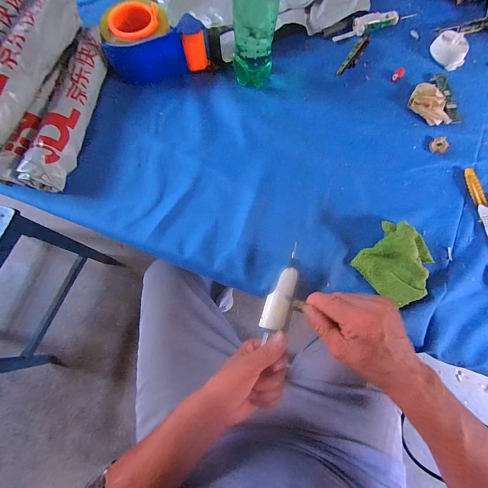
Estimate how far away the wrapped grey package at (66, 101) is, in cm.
36.5
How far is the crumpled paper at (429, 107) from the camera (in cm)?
38.9
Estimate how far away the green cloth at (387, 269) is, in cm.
32.1
